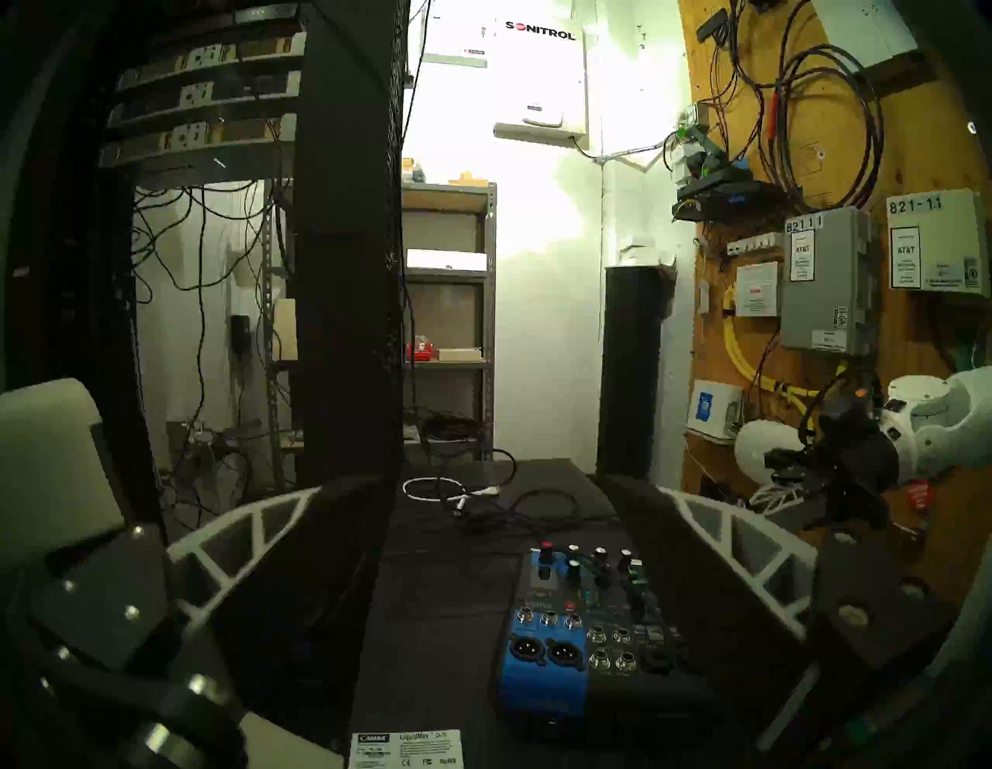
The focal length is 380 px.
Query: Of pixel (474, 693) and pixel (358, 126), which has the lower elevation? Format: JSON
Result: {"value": "pixel (474, 693)"}
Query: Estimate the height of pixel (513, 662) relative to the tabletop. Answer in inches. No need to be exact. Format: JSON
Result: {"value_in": 2}
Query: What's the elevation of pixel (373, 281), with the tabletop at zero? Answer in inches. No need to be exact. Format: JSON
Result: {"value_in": 13}
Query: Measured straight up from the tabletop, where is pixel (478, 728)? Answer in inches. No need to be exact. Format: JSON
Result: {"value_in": 0}
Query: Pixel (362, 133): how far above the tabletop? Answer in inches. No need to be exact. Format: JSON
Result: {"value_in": 21}
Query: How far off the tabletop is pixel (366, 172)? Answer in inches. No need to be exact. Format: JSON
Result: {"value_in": 19}
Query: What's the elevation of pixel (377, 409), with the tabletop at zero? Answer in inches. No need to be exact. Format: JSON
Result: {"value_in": 5}
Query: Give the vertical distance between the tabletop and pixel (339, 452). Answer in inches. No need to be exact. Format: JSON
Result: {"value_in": 2}
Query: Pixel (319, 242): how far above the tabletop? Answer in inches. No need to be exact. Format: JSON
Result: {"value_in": 15}
